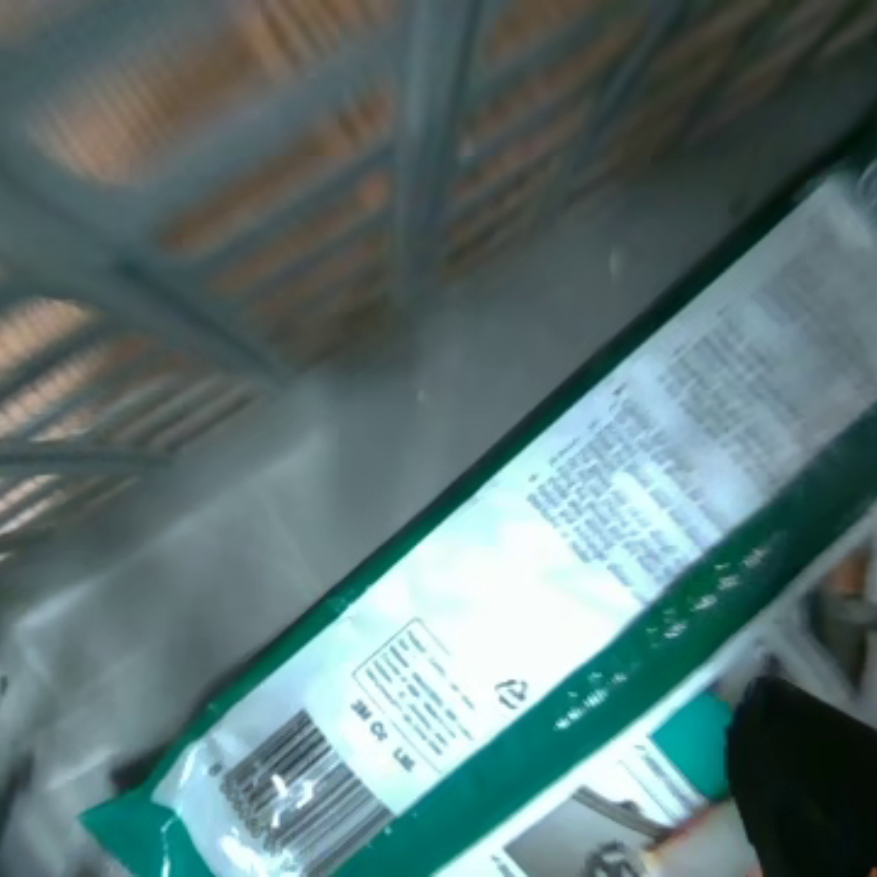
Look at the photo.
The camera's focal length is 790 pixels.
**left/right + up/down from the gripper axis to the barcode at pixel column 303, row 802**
1 centimeter left, 11 centimeters down

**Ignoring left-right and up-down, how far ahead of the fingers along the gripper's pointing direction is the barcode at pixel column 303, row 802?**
8 centimeters

